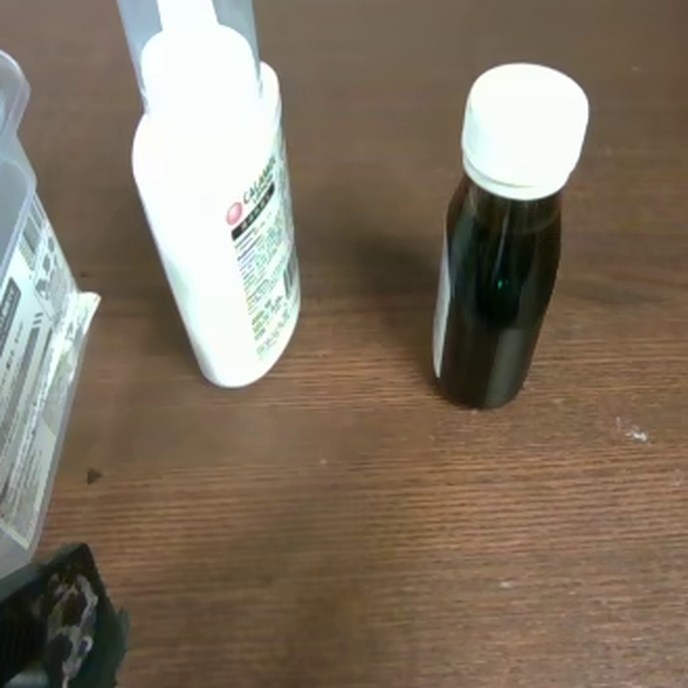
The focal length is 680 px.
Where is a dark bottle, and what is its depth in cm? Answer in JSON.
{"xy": [526, 117], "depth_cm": 16.2}
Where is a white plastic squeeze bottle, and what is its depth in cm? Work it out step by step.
Location: (211, 161)
Edge pixels: (137, 178), (284, 160)
Apparent span = sqrt((284 - 137)^2 + (178 - 160)^2) = 148 px
True span: about 3.9 cm
Depth = focal length * true span / apparent span = 680 * 3.9 / 148 = 17.9 cm
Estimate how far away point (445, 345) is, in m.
0.220
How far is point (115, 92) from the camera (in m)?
0.340
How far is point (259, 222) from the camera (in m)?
0.189
